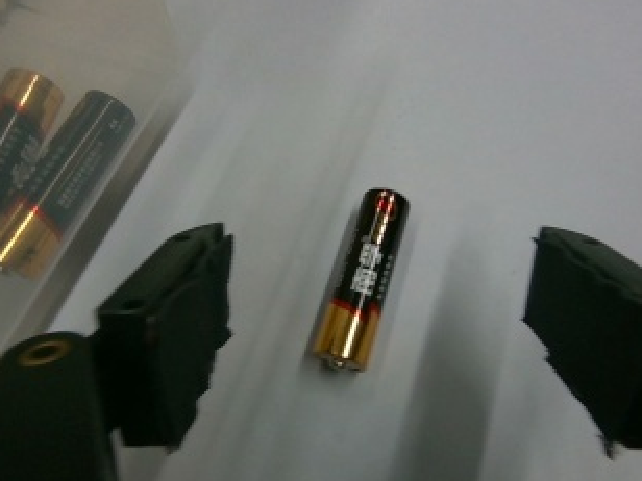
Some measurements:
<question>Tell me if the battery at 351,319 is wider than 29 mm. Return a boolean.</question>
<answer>False</answer>
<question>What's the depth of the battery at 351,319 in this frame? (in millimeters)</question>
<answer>In camera coordinates, the battery at 351,319 has a depth of 113 mm.</answer>
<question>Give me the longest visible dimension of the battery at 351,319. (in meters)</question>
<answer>The true length of the battery at 351,319, not its pixel size, is 0.050 m.</answer>
